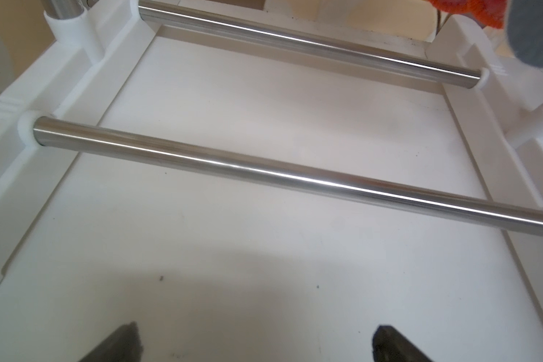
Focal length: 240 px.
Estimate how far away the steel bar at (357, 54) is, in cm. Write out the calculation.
True size ≈ 32.7 cm
Edges: (138, 8), (479, 80)
Size in pixels = √((479 − 138)² + (80 − 8)²) = 349 px
Depth = focal length × true size ÷ size in pixels = 240 × 32.7 ÷ 349 = 22.5 cm
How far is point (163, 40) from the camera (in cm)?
26.5
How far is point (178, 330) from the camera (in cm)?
13.3
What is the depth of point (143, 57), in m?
0.246
